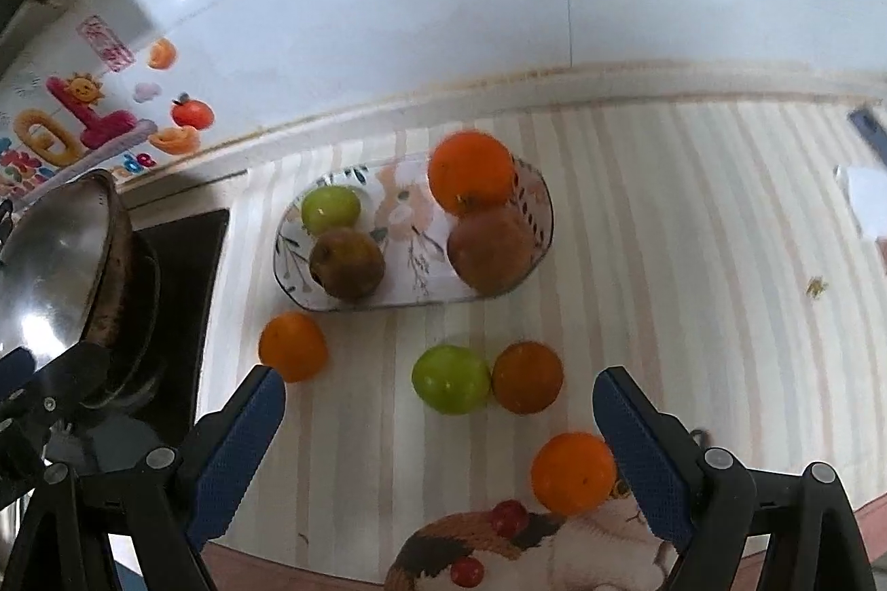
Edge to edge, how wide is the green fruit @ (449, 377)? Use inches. 2
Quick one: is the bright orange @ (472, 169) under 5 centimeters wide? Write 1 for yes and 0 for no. 0
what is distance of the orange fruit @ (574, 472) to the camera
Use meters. 0.25
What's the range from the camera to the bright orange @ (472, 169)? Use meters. 0.33
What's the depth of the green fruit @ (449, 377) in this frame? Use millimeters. 292
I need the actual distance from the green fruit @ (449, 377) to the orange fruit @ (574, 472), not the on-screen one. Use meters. 0.11
